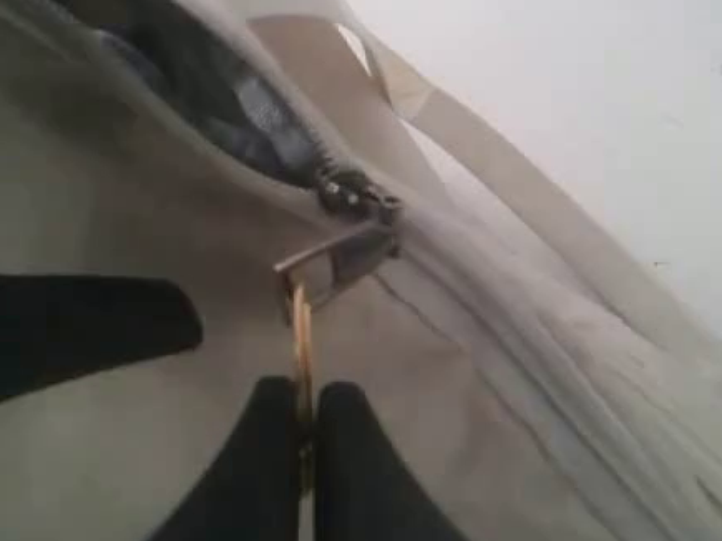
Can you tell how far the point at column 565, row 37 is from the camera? Depth: 363 mm.
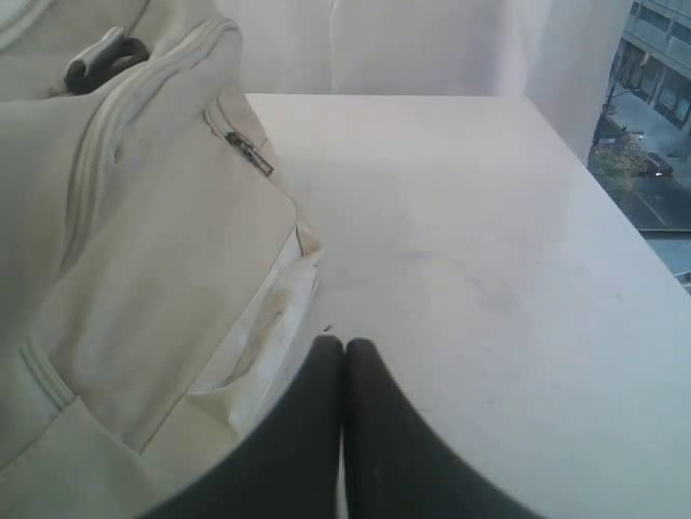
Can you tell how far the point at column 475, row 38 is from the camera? Depth: 749 mm.
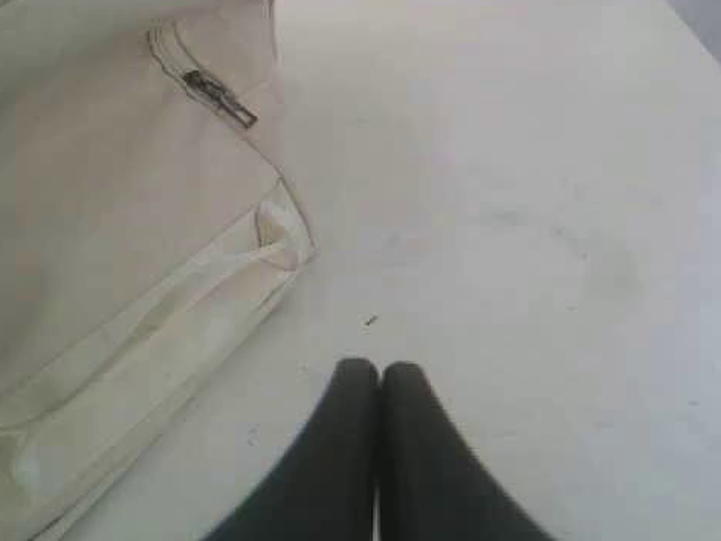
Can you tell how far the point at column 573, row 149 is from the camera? Depth: 458 mm.
